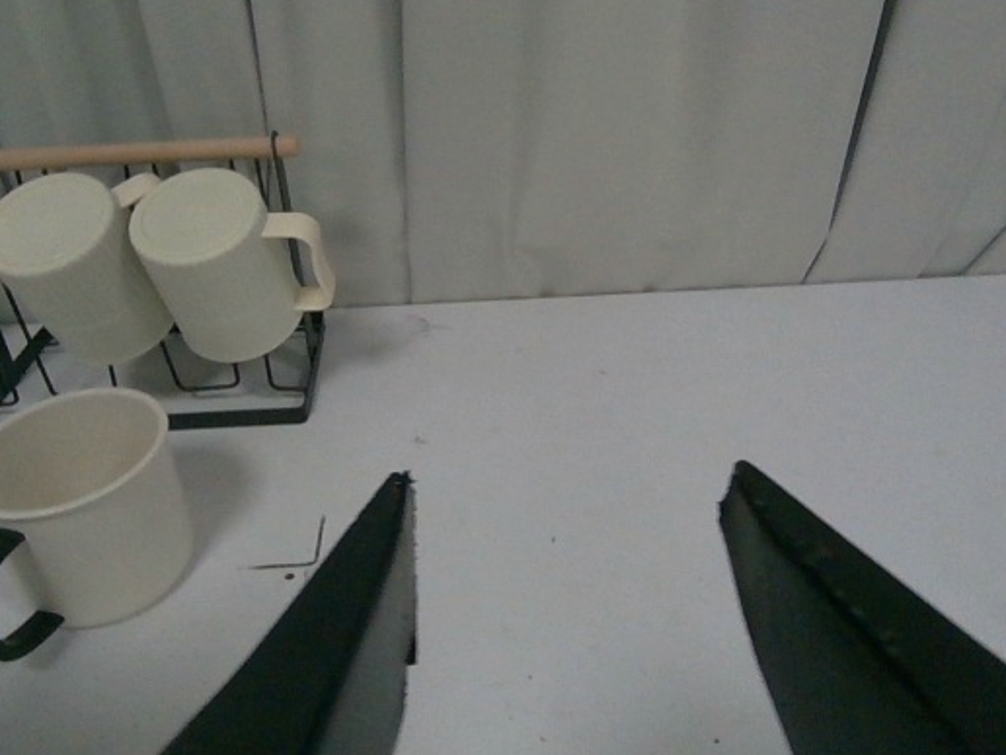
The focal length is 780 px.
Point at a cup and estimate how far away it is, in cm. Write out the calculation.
Position in the image: (77, 475)
Edges: (34, 405), (84, 626)
Size in pixels = √((84 − 34)² + (626 − 405)²) = 227 px
Actual size ≈ 11.5 cm
Depth = focal length × actual size ÷ size in pixels = 780 × 11.5 ÷ 227 = 39.5 cm
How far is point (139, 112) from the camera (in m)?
0.542
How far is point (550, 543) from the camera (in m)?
0.432
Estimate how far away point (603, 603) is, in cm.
39.6
